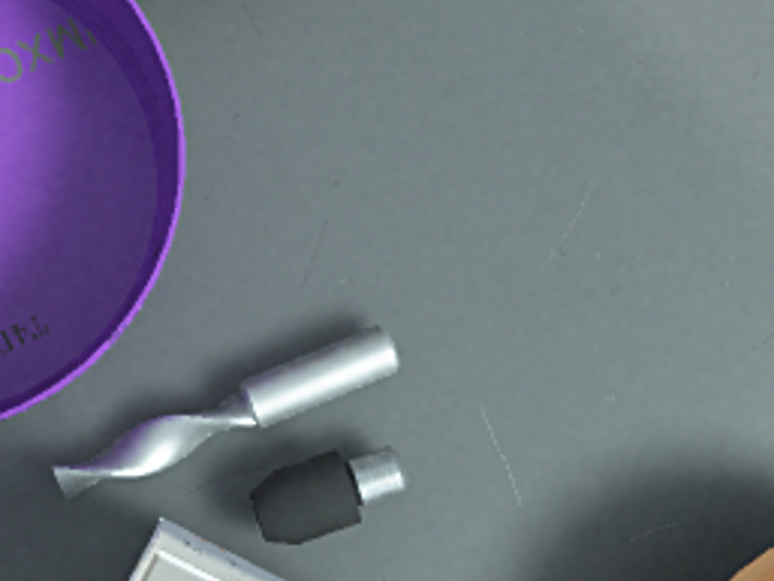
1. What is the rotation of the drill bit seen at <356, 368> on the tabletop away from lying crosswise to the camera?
23°
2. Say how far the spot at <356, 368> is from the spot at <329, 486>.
30 millimetres
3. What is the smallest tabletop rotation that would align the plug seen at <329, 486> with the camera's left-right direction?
19°
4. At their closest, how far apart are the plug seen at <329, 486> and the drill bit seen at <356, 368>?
11 millimetres
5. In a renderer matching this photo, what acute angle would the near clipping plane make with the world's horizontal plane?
11°
